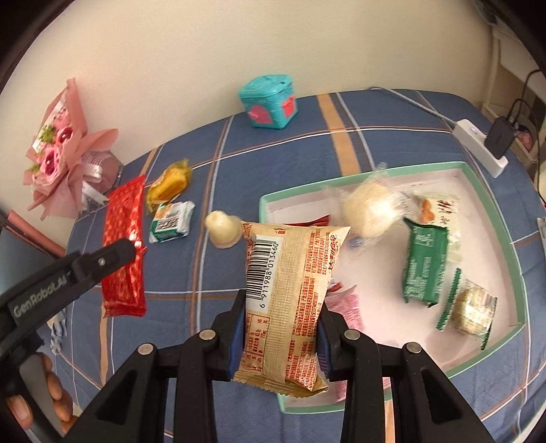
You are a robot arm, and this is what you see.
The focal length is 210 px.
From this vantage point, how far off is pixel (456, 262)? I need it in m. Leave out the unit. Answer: 0.161
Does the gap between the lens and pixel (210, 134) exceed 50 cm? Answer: no
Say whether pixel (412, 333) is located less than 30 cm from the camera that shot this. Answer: yes
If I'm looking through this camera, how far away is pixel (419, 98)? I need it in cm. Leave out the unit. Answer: 29.6
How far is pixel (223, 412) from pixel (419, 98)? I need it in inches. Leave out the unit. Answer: 25.1
